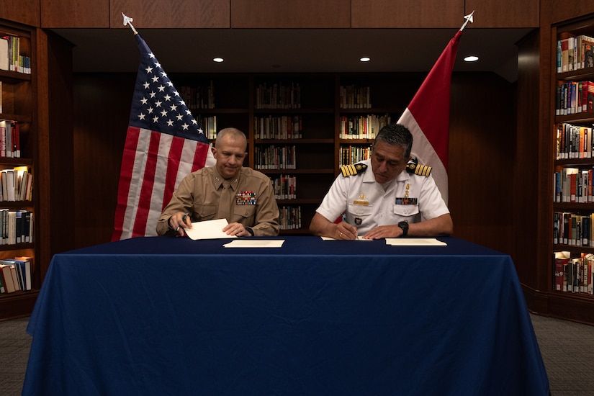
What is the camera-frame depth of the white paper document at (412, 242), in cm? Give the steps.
Edges: (385, 242), (446, 243)
Actual size across the view ≈ 24.2 cm
Size in the image = √((446 − 385)² + (243 − 242)²) = 61 px
Focal length ≈ 420 px
Distance from the camera = focal length × actual size / size in the image = 420 × 24.2 / 61 = 166.6 cm
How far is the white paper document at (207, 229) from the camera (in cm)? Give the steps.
Edges: (190, 238), (235, 236)
Actual size across the view ≈ 20.8 cm
Size in the image = √((235 − 190)² + (238 − 236)²) = 45 px
Distance from the camera = focal length × actual size / size in the image = 420 × 20.8 / 45 = 194.1 cm
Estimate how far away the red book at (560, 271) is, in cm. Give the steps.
Edges: (562, 251), (561, 291)
Actual size across the view ≈ 31.4 cm
Size in the image = √((562 − 561)² + (291 − 251)²) = 40 px
Distance from the camera = focal length × actual size / size in the image = 420 × 31.4 / 40 = 329.7 cm
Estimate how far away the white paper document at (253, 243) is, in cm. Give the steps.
Edges: (223, 244), (282, 244)
Actual size across the view ≈ 22.9 cm
Size in the image = 282 − 223 = 59 px
Distance from the camera = focal length × actual size / size in the image = 420 × 22.9 / 59 = 163.0 cm
